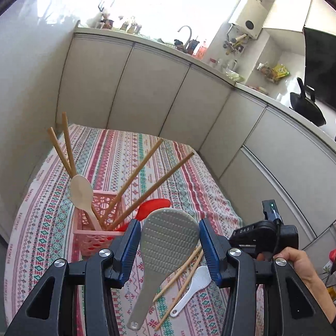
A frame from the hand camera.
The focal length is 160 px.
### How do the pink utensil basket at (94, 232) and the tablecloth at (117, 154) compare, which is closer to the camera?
That's the pink utensil basket.

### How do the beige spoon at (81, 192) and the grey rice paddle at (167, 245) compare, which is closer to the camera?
That's the grey rice paddle.

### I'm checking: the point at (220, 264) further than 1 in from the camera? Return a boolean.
True

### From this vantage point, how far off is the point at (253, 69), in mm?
Estimated at 1201 mm.

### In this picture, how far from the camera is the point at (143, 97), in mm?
1006 mm from the camera.

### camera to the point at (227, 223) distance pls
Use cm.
Maybe 44.1 cm.

